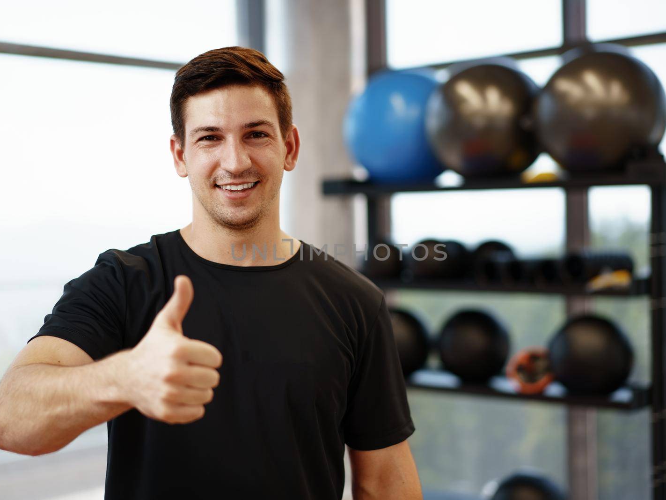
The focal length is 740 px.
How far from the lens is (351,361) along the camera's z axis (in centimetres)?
150

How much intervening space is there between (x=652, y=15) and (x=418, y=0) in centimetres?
117

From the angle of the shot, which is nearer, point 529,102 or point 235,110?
point 235,110

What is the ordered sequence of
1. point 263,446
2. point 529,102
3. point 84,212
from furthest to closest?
1. point 84,212
2. point 529,102
3. point 263,446

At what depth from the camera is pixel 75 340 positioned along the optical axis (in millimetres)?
1287

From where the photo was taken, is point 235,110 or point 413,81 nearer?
point 235,110

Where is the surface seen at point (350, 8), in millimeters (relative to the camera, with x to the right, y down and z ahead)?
(93, -1254, 3830)

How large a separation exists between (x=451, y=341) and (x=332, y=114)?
1399 mm

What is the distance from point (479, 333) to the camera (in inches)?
116

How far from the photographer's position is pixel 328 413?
1.45 metres

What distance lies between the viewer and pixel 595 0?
326 cm

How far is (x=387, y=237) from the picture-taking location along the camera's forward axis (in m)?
3.88

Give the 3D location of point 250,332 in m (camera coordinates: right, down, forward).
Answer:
(-0.16, 0.16, 1.43)

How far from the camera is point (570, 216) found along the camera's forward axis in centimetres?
333

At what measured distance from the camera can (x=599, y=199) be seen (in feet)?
10.7

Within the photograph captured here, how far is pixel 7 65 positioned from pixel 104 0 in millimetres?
544

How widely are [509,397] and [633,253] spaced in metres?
0.90

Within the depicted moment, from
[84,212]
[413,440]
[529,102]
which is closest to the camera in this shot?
[529,102]

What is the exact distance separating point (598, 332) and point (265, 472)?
1672 mm

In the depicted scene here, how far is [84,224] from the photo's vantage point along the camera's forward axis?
3290 millimetres

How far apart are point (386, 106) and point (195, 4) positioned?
1.22 metres

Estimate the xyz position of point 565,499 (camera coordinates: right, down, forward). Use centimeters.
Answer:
(90, 97, 285)

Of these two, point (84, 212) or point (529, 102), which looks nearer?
point (529, 102)
